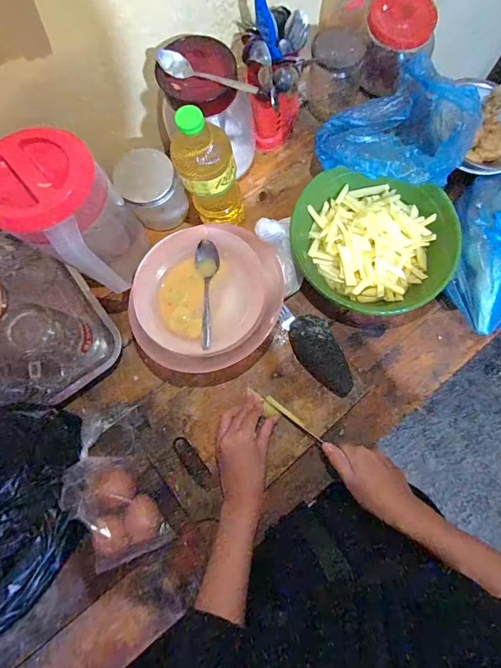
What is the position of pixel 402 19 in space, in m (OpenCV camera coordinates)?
(0.239, -0.495, 0.534)

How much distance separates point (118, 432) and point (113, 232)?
0.289 meters

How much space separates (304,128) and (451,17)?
45.09 inches

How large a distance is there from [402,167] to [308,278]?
19.5 centimetres

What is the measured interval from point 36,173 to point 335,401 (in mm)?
472

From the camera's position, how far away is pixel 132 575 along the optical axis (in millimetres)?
577

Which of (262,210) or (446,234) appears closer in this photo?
(446,234)

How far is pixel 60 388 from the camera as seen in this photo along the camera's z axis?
0.591 m

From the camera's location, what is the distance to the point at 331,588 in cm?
53.4

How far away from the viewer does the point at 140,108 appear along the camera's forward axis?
22.82 inches

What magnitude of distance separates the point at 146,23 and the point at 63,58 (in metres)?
0.117

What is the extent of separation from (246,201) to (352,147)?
208mm

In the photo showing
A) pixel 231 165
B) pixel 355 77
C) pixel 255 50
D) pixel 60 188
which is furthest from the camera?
pixel 355 77

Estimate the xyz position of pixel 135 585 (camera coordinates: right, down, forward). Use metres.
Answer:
(-0.149, 0.330, 0.578)

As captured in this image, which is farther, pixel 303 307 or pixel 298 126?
pixel 298 126

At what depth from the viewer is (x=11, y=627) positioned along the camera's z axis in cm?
56.3

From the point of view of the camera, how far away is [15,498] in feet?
1.868

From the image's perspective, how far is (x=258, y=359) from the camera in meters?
0.585

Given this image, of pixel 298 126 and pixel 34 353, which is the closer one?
pixel 34 353

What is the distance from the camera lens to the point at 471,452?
4.295 ft

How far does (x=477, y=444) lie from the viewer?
1314 millimetres

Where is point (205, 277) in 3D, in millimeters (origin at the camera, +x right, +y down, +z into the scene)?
(-68, -91, 593)

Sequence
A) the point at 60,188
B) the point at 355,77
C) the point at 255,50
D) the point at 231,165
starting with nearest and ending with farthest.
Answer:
1. the point at 60,188
2. the point at 231,165
3. the point at 255,50
4. the point at 355,77
